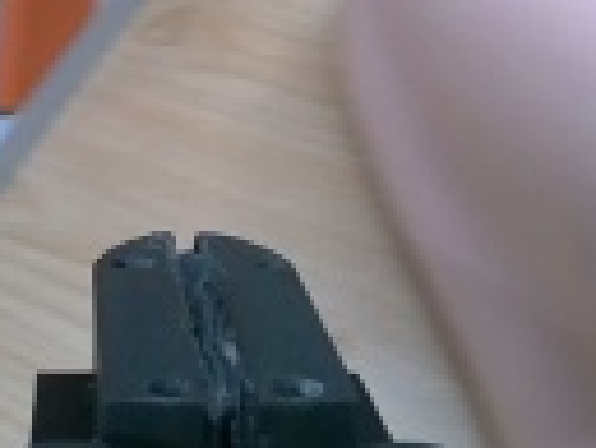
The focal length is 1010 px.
The point at <344, 2> and the point at <492, 43> differ in depth, and the closer of them is the point at <492, 43>.
From the viewpoint of this photo, the point at <344, 247> is 21.5 cm away.
The point at <66, 307> has a depth from the camera of 21.1 cm.
Seen from the camera, the point at <99, 237> lies at a depth of 22.1 cm.
Seen from the camera, the point at <288, 154> lies at a depth of 23.0 cm.
The depth at the point at <589, 173> is 14.8 cm.
